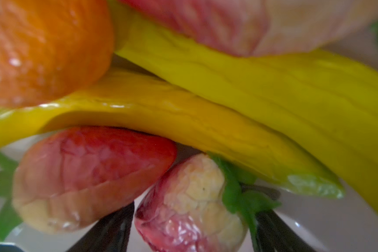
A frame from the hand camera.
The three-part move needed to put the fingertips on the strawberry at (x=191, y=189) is zero inches to the right, one inch up and one inch back.
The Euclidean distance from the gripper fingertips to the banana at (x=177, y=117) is two inches.
